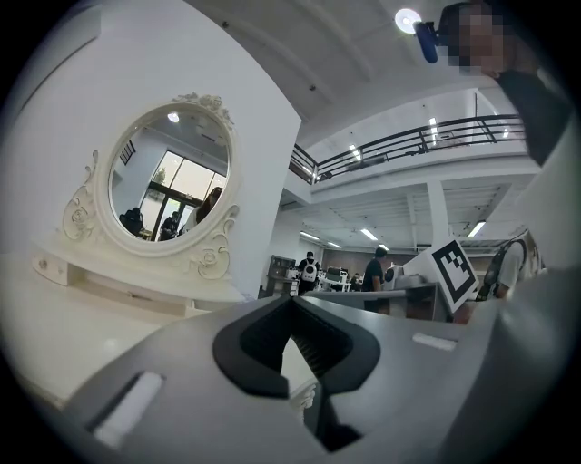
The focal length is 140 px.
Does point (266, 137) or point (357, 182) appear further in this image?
point (357, 182)

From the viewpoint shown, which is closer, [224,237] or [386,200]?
[224,237]

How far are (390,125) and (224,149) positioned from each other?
15.027 ft

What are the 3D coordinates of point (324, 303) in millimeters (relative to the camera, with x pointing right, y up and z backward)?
(25, -53, -92)

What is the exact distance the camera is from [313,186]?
332.5 cm

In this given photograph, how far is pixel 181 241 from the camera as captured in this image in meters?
0.390

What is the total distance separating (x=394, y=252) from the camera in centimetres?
453.5

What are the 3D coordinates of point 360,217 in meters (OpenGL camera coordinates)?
(2.017, 0.361, -3.663)

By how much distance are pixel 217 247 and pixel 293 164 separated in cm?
305.1

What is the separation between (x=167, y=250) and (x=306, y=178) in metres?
3.409

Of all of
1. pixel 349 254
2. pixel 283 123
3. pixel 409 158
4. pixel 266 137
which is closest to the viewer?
pixel 266 137

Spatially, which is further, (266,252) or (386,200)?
(386,200)

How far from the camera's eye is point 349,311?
0.076 meters

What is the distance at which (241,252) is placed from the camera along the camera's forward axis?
0.579 meters

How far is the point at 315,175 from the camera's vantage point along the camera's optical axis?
351.2 centimetres

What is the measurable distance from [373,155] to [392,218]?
1.752 m

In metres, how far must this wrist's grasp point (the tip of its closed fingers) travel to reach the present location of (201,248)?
0.469

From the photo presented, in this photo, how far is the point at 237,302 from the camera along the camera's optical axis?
1.301 feet

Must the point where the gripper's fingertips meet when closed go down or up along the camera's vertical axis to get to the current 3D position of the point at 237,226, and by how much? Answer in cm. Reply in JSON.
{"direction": "up", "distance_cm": 7.2}

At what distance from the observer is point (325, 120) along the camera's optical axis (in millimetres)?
3555

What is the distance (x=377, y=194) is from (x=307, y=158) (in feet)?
6.588

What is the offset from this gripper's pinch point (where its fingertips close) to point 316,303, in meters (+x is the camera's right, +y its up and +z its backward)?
(0.011, 0.000, 0.018)

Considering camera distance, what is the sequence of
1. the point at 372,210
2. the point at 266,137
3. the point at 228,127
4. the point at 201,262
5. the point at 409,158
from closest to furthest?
the point at 201,262, the point at 228,127, the point at 266,137, the point at 409,158, the point at 372,210

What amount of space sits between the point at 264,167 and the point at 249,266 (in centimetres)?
50.3

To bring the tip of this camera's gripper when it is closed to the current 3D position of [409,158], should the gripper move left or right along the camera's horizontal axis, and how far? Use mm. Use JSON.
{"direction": "right", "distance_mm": 2042}

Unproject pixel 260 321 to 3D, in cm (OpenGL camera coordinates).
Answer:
(-1.7, -5.2, -6.9)

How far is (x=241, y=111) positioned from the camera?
21.71 inches
